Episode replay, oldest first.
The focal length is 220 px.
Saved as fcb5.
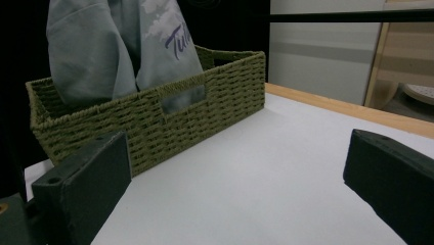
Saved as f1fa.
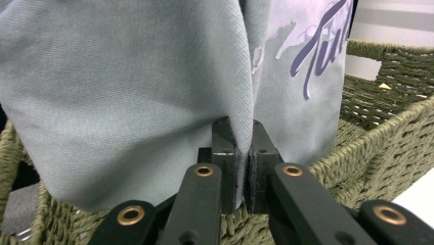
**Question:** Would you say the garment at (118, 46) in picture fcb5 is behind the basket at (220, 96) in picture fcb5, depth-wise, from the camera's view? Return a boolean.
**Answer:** false

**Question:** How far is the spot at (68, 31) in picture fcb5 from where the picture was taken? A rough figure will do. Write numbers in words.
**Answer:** two hundred eighty millimetres

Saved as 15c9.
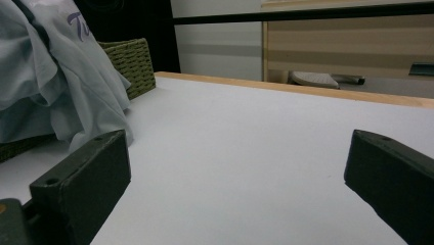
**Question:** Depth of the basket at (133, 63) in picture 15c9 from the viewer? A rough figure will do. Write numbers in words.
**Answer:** four hundred ninety-seven millimetres

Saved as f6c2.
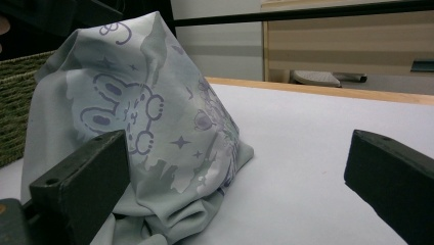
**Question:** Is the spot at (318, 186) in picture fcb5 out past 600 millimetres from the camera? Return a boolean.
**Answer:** false

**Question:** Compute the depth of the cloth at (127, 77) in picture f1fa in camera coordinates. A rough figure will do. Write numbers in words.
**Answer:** eighty-five millimetres

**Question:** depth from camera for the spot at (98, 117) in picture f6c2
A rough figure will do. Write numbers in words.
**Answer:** one hundred eighty-one millimetres

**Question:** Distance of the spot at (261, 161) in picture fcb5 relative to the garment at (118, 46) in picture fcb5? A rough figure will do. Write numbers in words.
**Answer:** two hundred fifty-five millimetres

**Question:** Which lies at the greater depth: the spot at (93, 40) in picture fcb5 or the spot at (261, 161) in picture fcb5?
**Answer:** the spot at (261, 161) in picture fcb5

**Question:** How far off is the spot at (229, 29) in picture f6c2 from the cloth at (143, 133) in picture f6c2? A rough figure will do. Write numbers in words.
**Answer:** one thousand five hundred sixty-eight millimetres

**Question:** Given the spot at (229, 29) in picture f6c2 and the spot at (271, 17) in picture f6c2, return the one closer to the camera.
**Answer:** the spot at (271, 17) in picture f6c2

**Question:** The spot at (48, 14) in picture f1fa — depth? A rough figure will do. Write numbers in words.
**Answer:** sixty-nine millimetres

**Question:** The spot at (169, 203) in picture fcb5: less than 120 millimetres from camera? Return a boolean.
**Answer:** false

